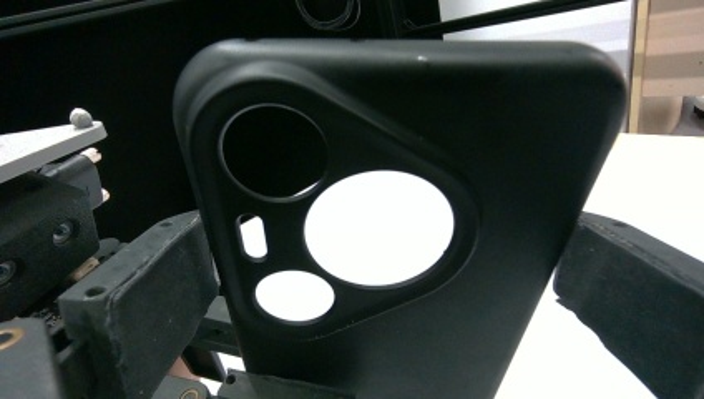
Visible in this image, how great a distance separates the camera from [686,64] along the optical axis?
3.598 ft

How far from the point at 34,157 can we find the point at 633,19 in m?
1.509

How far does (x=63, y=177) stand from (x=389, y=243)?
0.371 ft

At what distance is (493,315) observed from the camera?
68mm

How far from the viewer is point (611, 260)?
76 millimetres

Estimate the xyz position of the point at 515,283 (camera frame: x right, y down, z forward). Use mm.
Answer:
(30, 15, 65)

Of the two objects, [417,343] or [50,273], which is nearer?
[417,343]

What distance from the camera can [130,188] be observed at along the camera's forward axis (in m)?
1.176

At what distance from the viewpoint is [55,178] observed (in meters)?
0.111

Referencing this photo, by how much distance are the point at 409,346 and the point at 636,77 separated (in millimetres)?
1523

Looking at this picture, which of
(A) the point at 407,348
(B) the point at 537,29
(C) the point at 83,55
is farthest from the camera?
(B) the point at 537,29

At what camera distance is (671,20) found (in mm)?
1071

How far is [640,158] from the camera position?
0.365 meters

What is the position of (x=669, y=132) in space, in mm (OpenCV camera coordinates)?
(1341, -282, 1505)

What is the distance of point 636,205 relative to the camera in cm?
30.6

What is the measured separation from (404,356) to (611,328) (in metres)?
0.046

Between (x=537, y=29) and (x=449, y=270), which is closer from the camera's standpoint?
(x=449, y=270)

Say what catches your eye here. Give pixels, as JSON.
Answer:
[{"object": "black phone case", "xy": [399, 216]}]
